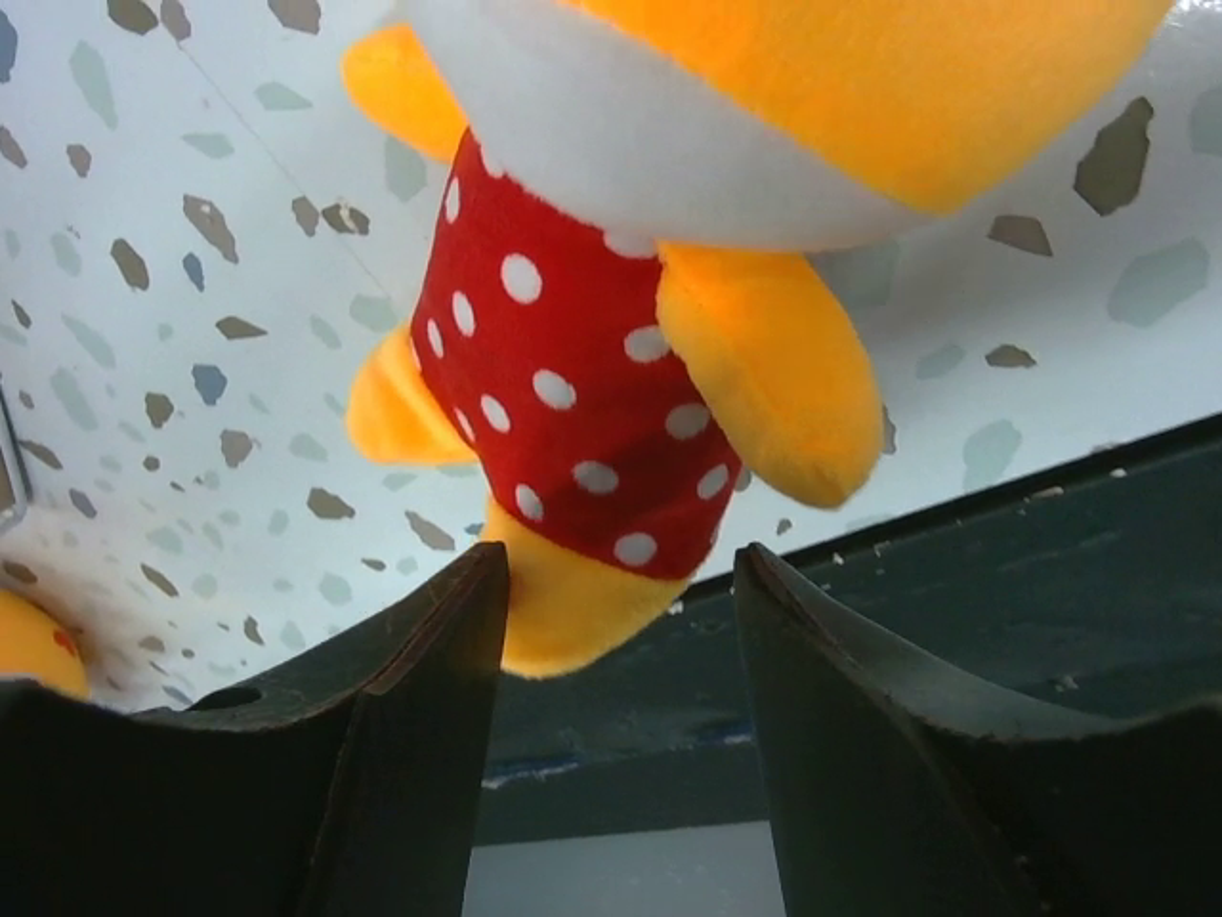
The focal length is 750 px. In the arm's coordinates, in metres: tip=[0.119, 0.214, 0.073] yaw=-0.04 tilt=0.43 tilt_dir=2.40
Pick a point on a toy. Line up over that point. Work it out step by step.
Toy: pixel (625, 335)
Spot straight below the gripper: (619, 560)
Gap right in the picture ≈ 0.002 m
Gap up in the picture ≈ 0.049 m
Picture right, in the arm's axes = (cos(yaw), sin(yaw)) = (cos(-0.04), sin(-0.04)) = (0.999, -0.040)
Picture up, in the arm's axes = (-sin(yaw), cos(yaw)) = (0.040, 0.999)
Move = gap right · picture right + gap up · picture up = 0.002 · (0.999, -0.040) + 0.049 · (0.040, 0.999) = (0.004, 0.049) m
Target = tip + move = (0.119, 0.214) + (0.004, 0.049) = (0.123, 0.263) m
Distance to move = √(0.004² + 0.049²) = 0.049 m
Lined up before moving (within 0.02 m)? 0.049 ≥ 0.02, so no
